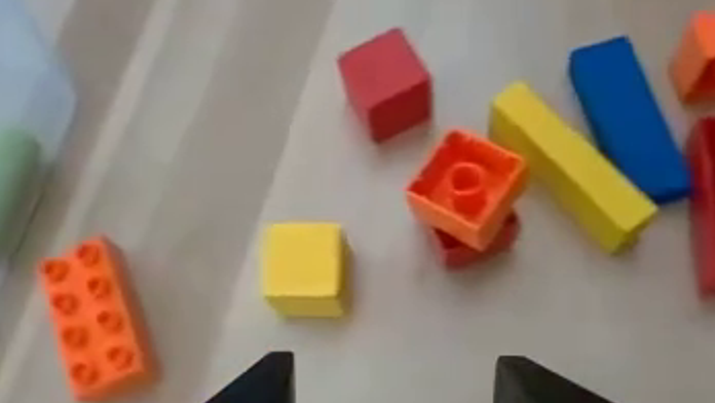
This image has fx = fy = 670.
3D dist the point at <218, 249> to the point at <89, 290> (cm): 5.7
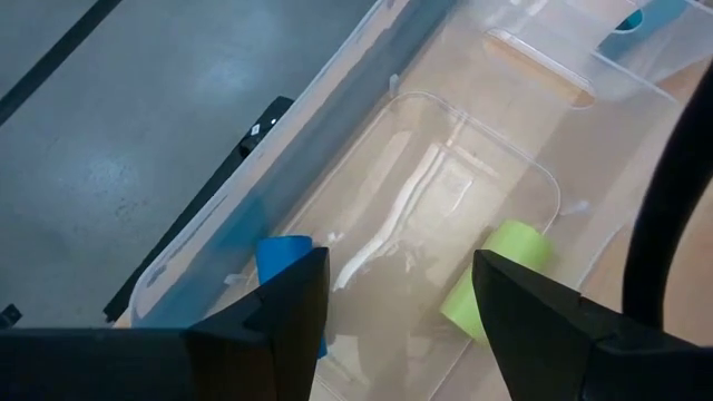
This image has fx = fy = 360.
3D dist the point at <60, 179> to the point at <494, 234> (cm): 146.9
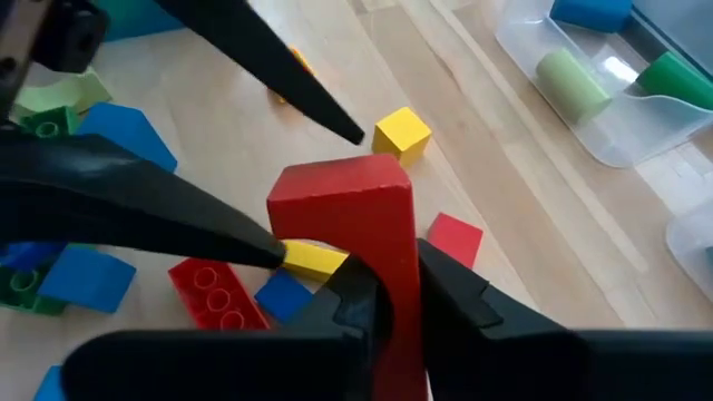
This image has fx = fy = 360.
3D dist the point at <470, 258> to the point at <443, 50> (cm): 21.4
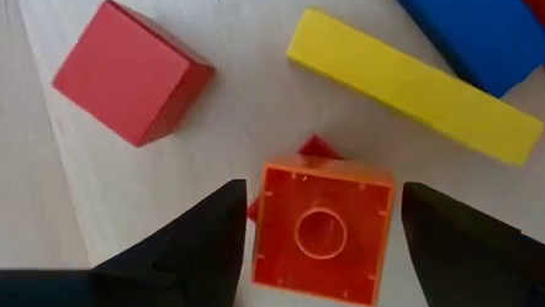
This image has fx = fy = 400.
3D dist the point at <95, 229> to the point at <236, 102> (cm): 7.0
